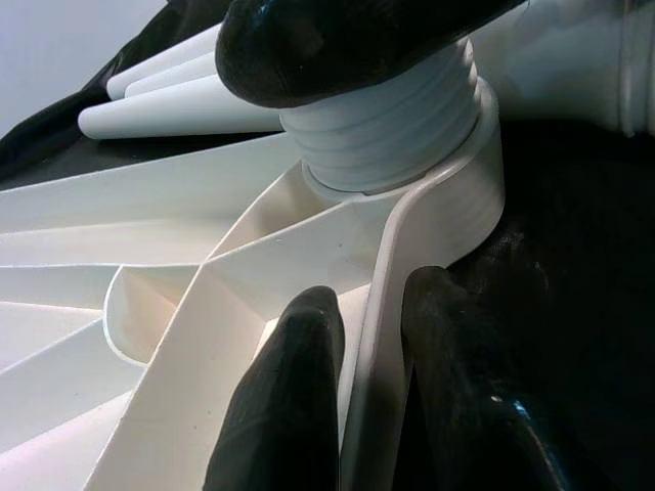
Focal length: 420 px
Could you check which is nearer to the camera, point (494, 127) or point (274, 337)?
point (274, 337)

